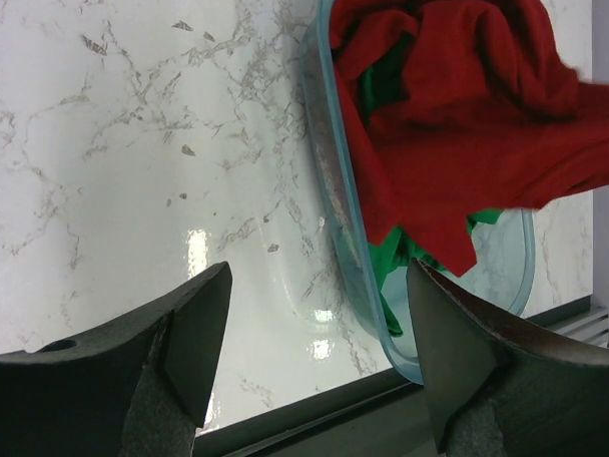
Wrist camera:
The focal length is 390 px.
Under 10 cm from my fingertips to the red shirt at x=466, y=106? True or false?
False

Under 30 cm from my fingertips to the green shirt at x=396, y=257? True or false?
True

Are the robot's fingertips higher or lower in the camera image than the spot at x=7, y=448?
Higher

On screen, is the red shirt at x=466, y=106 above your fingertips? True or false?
True

